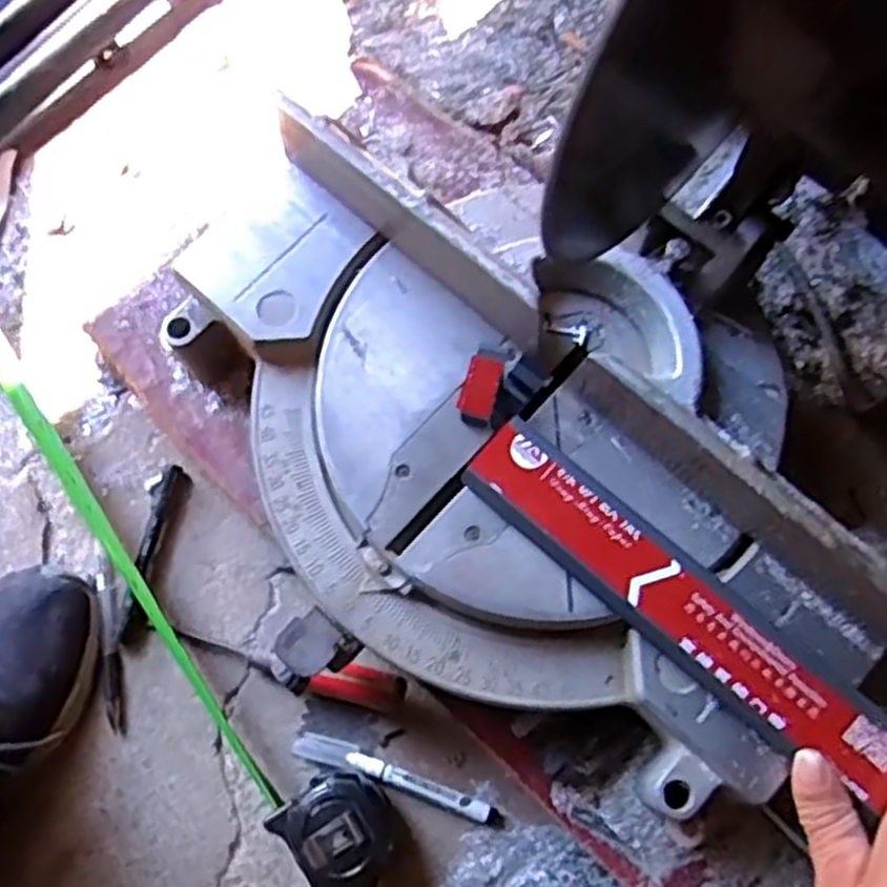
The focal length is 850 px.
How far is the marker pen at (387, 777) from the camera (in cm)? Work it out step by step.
Opposite edges: (295, 739), (501, 816)
Actual span across the line of sight ≈ 14.7 cm
Span in the image = √((501 - 295)² + (816 - 739)²) = 220 px
Distance = focal length · actual span / span in the image = 850 · 14.7 / 220 = 56.8 cm
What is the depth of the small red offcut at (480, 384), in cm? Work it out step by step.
Opposite edges: (491, 351), (469, 425)
Actual span across the line of sight ≈ 4.6 cm
Span in the image = √((491 - 469)² + (425 - 351)²) = 77 px
Distance = focal length · actual span / span in the image = 850 · 4.6 / 77 = 50.8 cm
